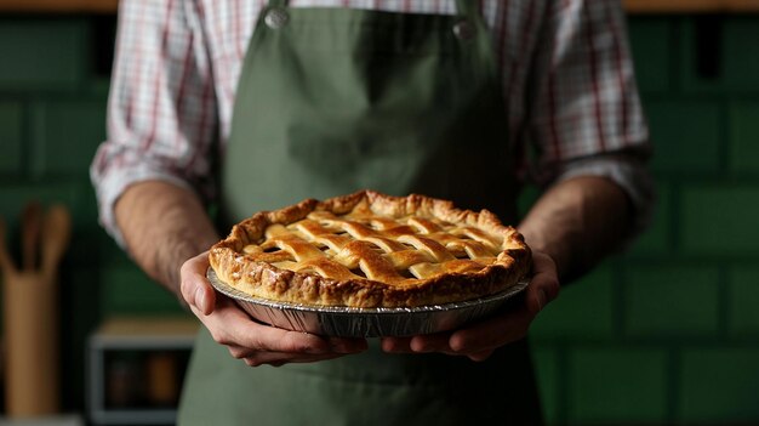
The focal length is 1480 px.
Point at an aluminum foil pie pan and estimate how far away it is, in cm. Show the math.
Pixel: (366, 317)
Opposite edges: (209, 280), (519, 293)
Apparent size = √((519 − 209)² + (293 − 280)²) = 310 px
Physical size ≈ 22.1 cm
Depth = focal length × physical size / apparent size = 1480 × 22.1 / 310 = 105.5 cm
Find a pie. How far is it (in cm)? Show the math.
Pixel: (371, 254)
Opposite edges: (209, 254), (529, 251)
Apparent size = √((529 − 209)² + (254 − 251)²) = 320 px
Physical size ≈ 24.3 cm
Depth = focal length × physical size / apparent size = 1480 × 24.3 / 320 = 112.4 cm
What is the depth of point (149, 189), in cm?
142.1
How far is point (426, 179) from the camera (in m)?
1.383
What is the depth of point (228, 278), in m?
1.097
